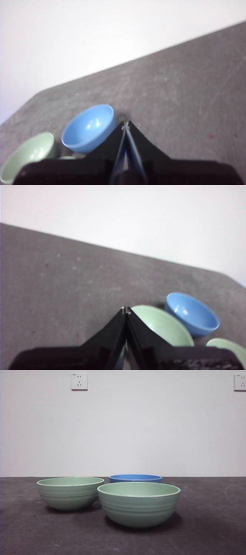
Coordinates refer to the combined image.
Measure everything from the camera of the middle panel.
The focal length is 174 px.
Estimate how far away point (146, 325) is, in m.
0.100
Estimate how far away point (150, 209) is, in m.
0.782
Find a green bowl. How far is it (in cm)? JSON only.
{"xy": [165, 325], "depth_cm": 38.0}
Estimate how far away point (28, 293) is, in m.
0.374
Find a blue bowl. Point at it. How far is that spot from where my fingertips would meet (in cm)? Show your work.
Where the fingertips would meet: pixel (125, 313), depth ≈ 13.3 cm
Blue bowl: pixel (192, 314), depth ≈ 49.7 cm
Forward = object depth - fingertip depth = 49.7 - 13.3 = 36.4 cm
Right of the fingertips ≈ 19.0 cm
Down from the fingertips ≈ 7.7 cm
Total distance = √(forward² + right² + down²) = √(36.4² + 19.0² + 7.7²) = 41.8 cm
